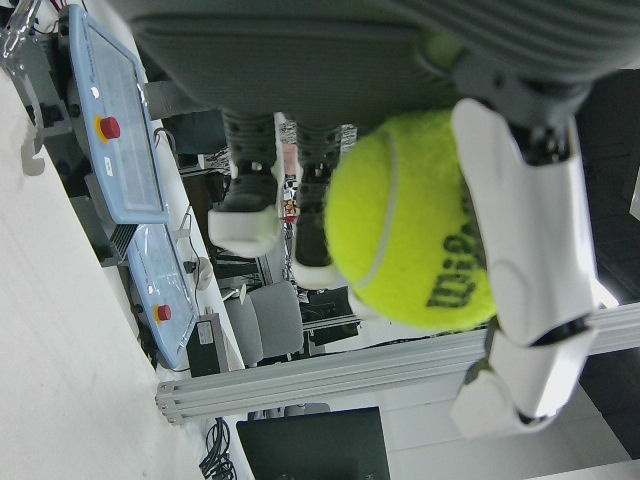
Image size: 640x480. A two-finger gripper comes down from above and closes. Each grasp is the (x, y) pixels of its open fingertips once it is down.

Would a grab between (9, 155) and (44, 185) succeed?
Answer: Yes

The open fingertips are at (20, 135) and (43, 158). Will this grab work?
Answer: Yes

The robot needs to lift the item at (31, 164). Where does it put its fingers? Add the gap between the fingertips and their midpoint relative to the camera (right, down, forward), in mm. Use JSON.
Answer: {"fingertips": [[18, 129], [31, 187]], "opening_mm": 58, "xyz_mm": [-292, -78, 454]}

